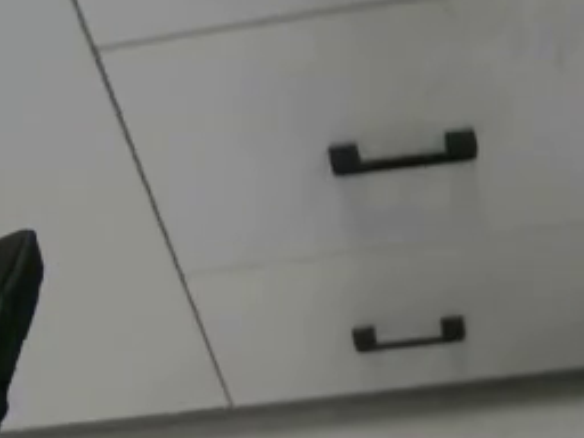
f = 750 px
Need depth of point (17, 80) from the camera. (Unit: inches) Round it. ~19 in.
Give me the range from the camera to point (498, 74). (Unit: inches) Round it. ~20 in.
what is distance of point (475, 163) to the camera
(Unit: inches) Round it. ~22 in.
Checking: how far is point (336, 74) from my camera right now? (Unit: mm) ~495 mm.
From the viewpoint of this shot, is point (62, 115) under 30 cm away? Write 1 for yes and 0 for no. 0
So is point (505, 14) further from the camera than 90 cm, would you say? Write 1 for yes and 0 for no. 0
